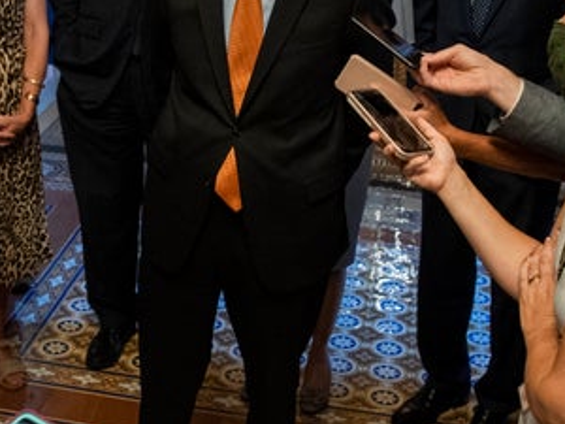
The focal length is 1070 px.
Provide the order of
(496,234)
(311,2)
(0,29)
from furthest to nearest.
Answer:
(0,29) → (311,2) → (496,234)

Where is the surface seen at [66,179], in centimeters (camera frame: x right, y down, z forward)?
(-106, -16, 523)

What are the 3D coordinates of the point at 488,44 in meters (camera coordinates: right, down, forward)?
(0.63, -0.52, 3.30)

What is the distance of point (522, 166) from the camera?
8.30ft

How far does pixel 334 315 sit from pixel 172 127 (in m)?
1.22

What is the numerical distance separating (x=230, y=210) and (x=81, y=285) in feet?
6.01

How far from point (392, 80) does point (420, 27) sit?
1180 millimetres

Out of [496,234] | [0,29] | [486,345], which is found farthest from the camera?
[486,345]

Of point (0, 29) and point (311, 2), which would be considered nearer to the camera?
point (311, 2)

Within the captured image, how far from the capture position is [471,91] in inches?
96.5

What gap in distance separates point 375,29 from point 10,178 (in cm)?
150

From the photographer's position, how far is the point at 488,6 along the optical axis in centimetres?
330

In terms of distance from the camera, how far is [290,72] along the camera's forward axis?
253 cm

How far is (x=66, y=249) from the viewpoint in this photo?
458 centimetres

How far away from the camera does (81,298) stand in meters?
4.22

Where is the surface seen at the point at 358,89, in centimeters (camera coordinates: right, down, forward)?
(17, -27, 239)

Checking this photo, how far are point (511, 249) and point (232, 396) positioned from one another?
1.79m

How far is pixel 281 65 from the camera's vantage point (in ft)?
8.29

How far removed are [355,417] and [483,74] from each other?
1.54 metres

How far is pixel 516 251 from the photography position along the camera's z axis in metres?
2.08

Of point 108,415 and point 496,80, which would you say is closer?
point 496,80

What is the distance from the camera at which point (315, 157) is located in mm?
2611

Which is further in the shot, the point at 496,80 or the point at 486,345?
the point at 486,345
